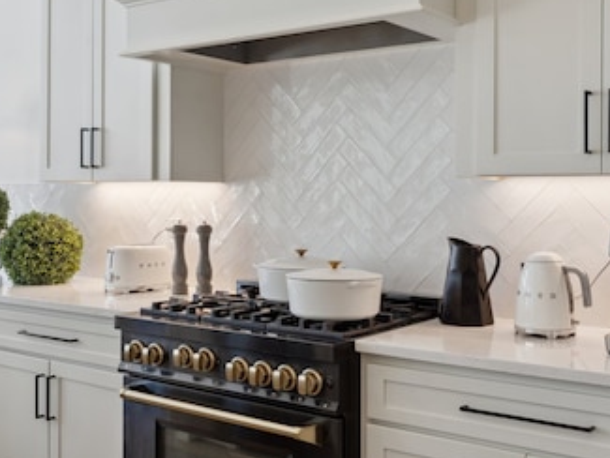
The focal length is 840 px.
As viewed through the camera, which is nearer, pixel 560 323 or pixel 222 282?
pixel 560 323

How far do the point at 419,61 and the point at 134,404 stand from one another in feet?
4.69

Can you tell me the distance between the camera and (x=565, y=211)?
2.51 metres

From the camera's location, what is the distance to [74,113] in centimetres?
337

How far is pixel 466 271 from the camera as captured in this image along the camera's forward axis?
8.18 ft

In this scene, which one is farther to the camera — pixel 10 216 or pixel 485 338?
pixel 10 216

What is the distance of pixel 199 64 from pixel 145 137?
340 mm

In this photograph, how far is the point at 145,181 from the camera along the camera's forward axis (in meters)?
3.16

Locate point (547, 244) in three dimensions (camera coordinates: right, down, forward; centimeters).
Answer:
(73, 5, 255)

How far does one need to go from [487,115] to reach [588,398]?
0.84 m

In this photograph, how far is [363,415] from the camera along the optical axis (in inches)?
87.4

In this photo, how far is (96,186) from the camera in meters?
3.77

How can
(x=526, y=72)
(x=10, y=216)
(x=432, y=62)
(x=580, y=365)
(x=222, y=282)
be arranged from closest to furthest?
(x=580, y=365), (x=526, y=72), (x=432, y=62), (x=222, y=282), (x=10, y=216)

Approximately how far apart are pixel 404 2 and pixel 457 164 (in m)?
0.50

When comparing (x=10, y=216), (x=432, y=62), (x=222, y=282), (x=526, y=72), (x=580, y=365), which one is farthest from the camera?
(x=10, y=216)

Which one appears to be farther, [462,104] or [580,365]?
[462,104]

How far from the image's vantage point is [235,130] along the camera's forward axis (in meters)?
3.30

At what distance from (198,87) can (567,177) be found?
143 cm

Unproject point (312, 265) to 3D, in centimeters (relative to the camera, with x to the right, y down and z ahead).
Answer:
(2, 12, 273)

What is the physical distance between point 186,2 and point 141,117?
0.57m

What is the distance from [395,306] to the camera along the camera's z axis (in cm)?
271

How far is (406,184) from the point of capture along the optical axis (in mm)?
2844

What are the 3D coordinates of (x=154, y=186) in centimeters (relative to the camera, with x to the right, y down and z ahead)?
(-64, -18, 358)
